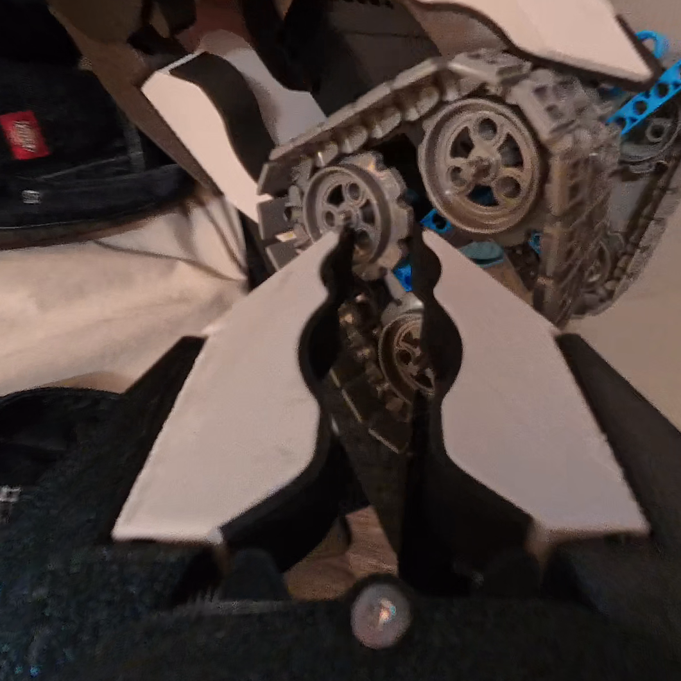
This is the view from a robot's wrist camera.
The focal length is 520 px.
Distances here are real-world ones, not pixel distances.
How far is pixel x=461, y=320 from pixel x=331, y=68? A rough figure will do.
0.12 meters.
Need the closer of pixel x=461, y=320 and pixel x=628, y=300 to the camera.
Pixel x=461, y=320.
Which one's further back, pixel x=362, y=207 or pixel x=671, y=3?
Pixel x=671, y=3.
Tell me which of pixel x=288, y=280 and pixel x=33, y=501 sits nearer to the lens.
Pixel x=33, y=501.
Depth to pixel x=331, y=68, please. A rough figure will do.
0.17 meters.
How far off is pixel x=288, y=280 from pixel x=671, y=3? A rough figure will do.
0.19 meters.
